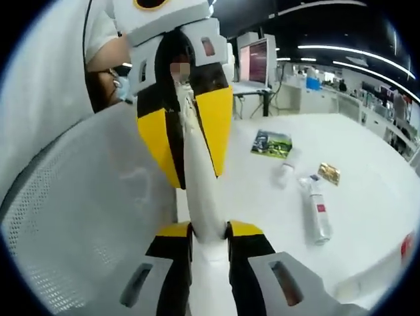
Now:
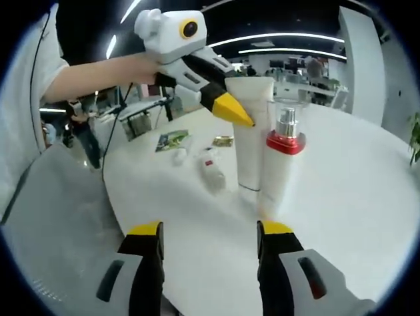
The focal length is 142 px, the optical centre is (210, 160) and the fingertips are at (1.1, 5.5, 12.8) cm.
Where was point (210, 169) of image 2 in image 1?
[322, 219]
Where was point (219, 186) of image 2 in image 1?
[322, 242]
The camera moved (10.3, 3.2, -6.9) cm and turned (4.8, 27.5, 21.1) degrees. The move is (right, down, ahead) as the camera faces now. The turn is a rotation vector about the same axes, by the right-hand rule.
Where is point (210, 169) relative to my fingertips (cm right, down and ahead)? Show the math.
Match in image 1: (322, 219)
Lens distortion: too large to triangulate
Estimated depth ≈ 27.2 cm
Right of the camera = (x - centre x) * depth / focal length = (210 - 210) * 27.2 / 142 = 0.0 cm
Down from the camera = (y - centre y) * depth / focal length = (169 - 160) * 27.2 / 142 = 1.7 cm
Offset = (right, down, depth) - fingertips = (0.0, 1.7, 27.2) - (1.1, 5.5, 12.8) = (-1.1, -3.8, 14.4) cm
Would the fingertips close on that exact spot? no
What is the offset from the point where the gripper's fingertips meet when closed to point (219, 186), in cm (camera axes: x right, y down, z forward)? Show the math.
Match in image 1: (322, 242)
Lens distortion: too large to triangulate
Estimated depth ≈ 26.3 cm
Right of the camera = (x - centre x) * depth / focal length = (219 - 210) * 26.3 / 142 = 1.7 cm
Down from the camera = (y - centre y) * depth / focal length = (186 - 160) * 26.3 / 142 = 4.8 cm
Offset = (right, down, depth) - fingertips = (1.7, 4.8, 26.3) - (1.1, 5.5, 12.8) = (0.6, -0.7, 13.5) cm
Would the fingertips close on that exact spot? no
